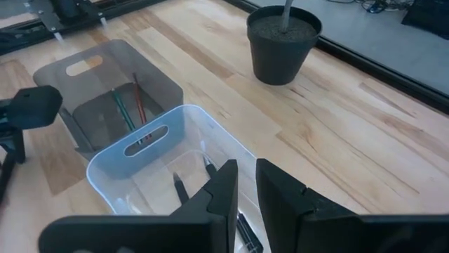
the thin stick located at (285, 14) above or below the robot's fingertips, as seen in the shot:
Above.
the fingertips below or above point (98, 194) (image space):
Above.
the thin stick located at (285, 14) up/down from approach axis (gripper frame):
Up 97 mm.
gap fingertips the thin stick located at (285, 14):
326 mm.
